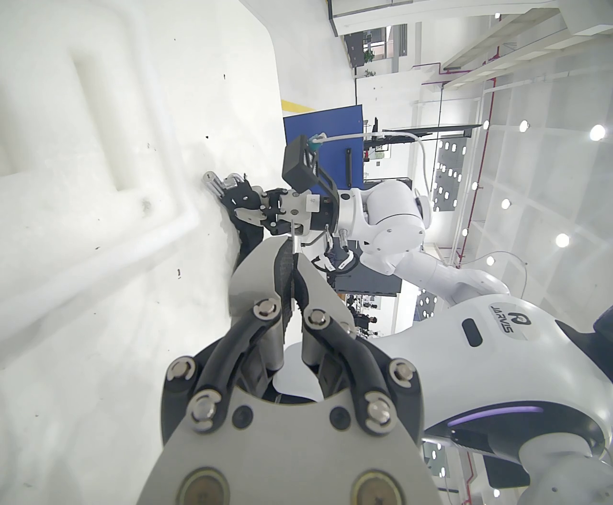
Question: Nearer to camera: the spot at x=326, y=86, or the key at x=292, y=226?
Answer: key at x=292, y=226

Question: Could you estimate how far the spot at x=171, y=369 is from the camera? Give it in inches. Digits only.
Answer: 2.8

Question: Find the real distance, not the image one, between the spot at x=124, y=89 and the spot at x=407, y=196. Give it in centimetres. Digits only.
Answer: 35.1

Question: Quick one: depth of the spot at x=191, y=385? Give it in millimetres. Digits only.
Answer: 68

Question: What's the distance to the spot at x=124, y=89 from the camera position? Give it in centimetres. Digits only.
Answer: 16.7

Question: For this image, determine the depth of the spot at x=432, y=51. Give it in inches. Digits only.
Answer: 208.3

